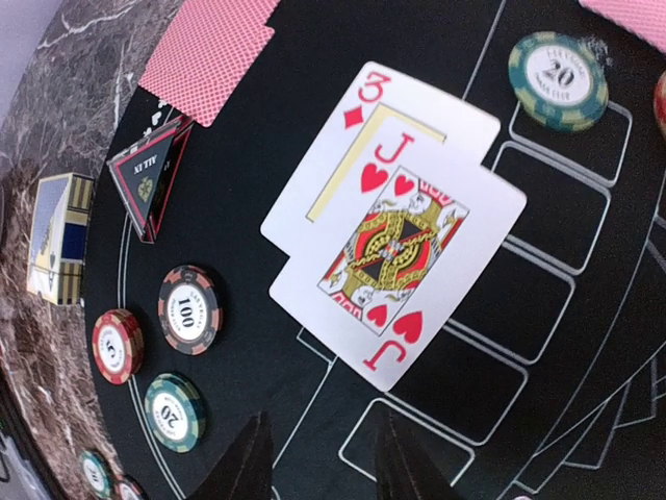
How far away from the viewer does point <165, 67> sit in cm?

Roughly 18.9 centimetres.

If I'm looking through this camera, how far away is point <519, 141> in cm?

Roughly 11.3 centimetres.

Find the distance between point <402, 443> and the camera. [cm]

Roughly 7.4 centimetres.

